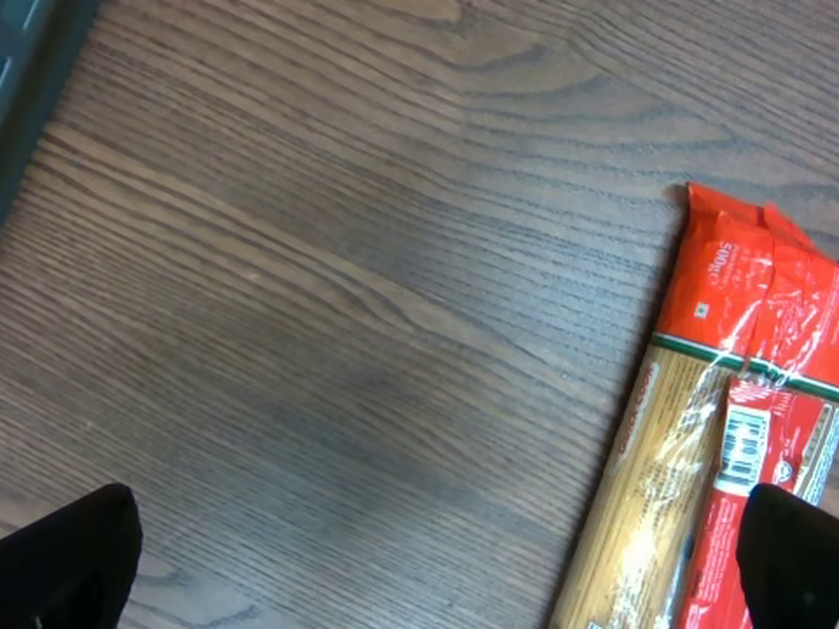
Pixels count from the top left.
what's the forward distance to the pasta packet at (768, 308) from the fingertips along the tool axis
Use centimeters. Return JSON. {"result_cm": 12.5}
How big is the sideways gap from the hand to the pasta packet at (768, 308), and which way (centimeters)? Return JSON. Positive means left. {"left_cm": -12.9}
